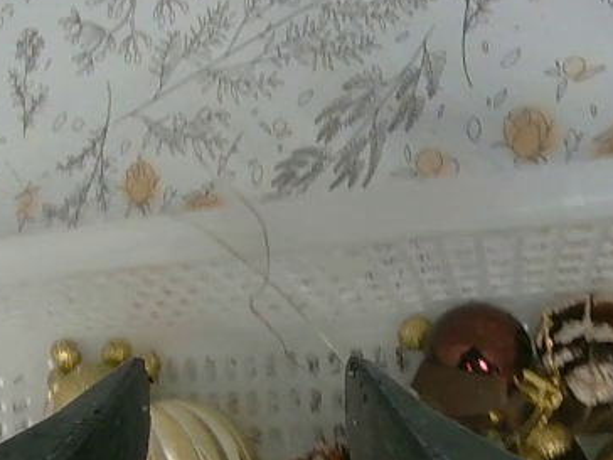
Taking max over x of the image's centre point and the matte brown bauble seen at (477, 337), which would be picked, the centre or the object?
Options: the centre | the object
the object
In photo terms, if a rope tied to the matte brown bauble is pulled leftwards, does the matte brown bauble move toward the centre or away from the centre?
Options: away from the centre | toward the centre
toward the centre
